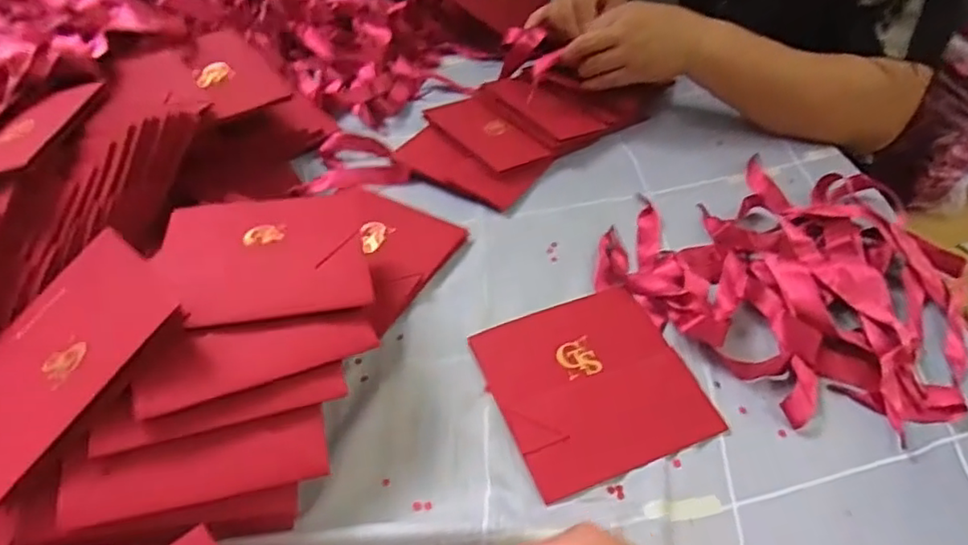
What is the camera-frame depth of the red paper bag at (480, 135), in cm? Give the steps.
Opposite edges: (424, 113), (551, 156)
Real span parallel to the image plane ≈ 14.1 cm
Apparent span = √((551 − 424)² + (156 − 113)²) = 134 px
Focal length ≈ 620 px
Distance from the camera = focal length × real span ÷ apparent span = 620 × 14.1 ÷ 134 = 65.2 cm
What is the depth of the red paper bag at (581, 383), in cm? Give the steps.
Opposite edges: (505, 423), (676, 352)
Real span parallel to the image plane ≈ 13.3 cm
Apparent span = √((676 − 505)² + (423 − 352)²) = 185 px
Distance from the camera = focal length × real span ÷ apparent span = 620 × 13.3 ÷ 185 = 44.6 cm
